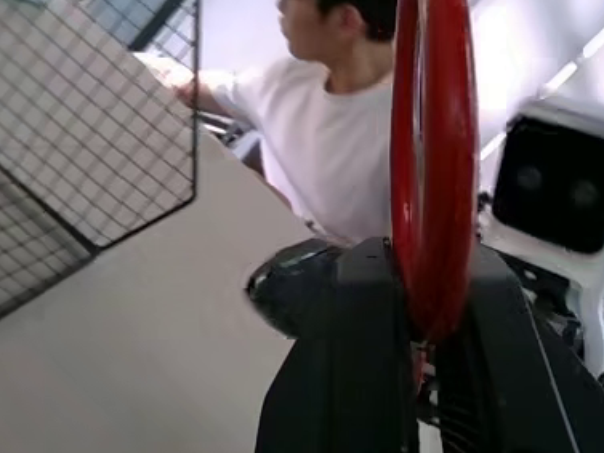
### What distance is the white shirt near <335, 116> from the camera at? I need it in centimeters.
97.2 cm

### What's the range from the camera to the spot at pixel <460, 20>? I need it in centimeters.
6.2 cm

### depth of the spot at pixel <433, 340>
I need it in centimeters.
7.4 cm

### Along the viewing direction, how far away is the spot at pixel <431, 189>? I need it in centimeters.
6.4 cm

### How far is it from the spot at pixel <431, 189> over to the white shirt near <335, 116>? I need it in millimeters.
924 mm

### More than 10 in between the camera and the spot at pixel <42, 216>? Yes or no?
yes

